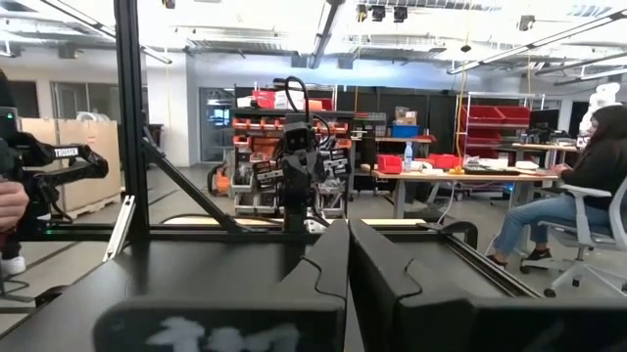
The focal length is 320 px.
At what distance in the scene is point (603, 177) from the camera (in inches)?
69.97

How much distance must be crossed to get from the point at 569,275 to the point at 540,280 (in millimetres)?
168

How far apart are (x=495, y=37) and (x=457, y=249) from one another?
4.78 m

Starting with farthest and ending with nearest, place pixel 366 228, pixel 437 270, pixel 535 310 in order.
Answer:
pixel 437 270
pixel 366 228
pixel 535 310

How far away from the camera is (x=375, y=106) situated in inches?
155.91

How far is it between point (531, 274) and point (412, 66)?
3.67 metres

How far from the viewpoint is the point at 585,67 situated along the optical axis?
15.615ft

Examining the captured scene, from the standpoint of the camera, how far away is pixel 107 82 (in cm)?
452.5

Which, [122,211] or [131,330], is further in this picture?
[122,211]

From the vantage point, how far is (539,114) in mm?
3826

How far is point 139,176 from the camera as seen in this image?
2.323 ft

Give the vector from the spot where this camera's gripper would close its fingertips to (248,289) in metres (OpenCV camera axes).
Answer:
(-0.119, 0.168, 0.412)

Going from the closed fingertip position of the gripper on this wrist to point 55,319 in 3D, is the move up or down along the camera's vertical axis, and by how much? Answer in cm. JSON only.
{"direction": "down", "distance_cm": 17.5}

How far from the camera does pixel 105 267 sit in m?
0.58

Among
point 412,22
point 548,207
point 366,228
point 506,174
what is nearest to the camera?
point 366,228

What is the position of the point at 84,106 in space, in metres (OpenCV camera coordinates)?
(-3.273, -1.014, 4.483)

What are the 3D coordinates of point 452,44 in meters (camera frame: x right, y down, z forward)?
(2.041, -1.960, 4.648)

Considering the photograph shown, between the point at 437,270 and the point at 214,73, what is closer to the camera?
the point at 437,270

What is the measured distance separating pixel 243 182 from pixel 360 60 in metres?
3.46

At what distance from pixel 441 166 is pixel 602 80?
172.83 inches

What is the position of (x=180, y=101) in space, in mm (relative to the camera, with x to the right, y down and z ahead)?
(-2051, -1168, 4860)

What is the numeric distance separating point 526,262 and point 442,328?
264.2cm

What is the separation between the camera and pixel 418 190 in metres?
3.12

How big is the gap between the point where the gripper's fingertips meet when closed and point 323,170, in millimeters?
503

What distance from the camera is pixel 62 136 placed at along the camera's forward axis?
287.5cm

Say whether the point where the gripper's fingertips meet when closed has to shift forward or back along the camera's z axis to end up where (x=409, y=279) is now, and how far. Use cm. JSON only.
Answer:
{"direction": "back", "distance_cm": 4.5}

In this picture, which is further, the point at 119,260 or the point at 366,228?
the point at 119,260
